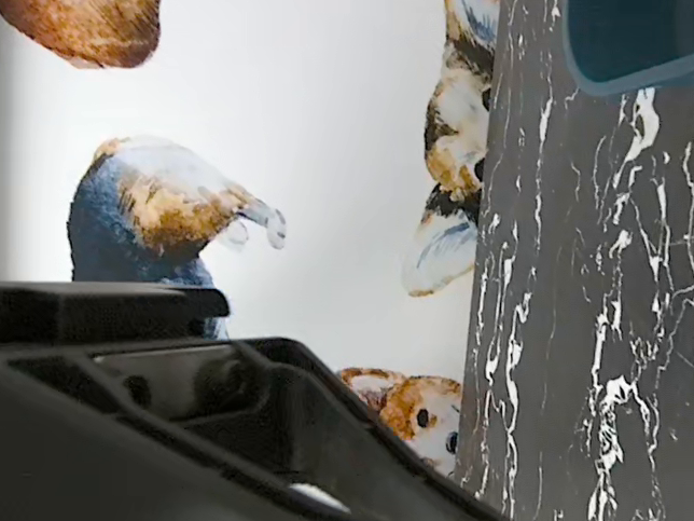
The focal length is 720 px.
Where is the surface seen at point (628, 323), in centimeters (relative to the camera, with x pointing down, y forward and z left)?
(3.2, 37.7, -15.5)

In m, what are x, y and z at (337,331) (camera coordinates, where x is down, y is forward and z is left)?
(0.064, 0.686, 0.004)

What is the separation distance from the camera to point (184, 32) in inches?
25.43

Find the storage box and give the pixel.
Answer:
(676, 64)

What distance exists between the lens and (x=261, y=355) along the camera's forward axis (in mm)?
150

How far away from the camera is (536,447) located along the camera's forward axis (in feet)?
1.570

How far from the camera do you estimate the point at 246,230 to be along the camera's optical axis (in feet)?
2.184

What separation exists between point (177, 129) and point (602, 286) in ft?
1.299

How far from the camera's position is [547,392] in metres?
0.467

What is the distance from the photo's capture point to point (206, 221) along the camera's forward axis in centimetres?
66.0

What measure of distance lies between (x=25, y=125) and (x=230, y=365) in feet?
1.825

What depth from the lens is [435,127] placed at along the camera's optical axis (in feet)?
2.251

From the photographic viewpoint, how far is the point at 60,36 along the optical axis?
632 mm

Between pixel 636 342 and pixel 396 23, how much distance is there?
1.326 feet

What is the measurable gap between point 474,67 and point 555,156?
0.234 metres
